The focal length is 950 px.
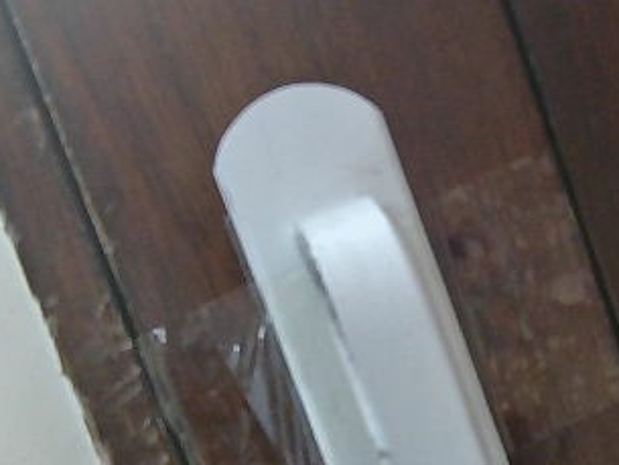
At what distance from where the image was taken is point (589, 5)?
0.168 m

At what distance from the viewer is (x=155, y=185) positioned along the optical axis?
164 mm

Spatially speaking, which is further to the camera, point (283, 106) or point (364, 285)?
point (283, 106)

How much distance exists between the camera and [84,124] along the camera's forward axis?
0.539 ft

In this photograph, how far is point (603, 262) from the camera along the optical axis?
16.8cm

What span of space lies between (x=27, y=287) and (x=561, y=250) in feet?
0.306

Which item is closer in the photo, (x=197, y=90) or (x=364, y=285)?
(x=364, y=285)

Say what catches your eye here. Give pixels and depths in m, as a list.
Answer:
- handle (382, 362): 0.133 m

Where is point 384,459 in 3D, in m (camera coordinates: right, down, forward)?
(0.011, 0.032, 0.133)

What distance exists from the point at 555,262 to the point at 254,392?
5.8 cm

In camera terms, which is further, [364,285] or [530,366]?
[530,366]

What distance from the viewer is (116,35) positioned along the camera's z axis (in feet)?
0.539

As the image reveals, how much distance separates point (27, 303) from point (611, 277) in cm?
10.3

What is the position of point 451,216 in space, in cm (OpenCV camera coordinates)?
(2.5, -0.3, 16.7)

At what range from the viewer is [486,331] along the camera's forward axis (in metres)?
0.167

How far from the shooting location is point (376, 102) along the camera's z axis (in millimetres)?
166

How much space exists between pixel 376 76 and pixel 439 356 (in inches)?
2.20

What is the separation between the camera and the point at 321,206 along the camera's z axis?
15.9cm
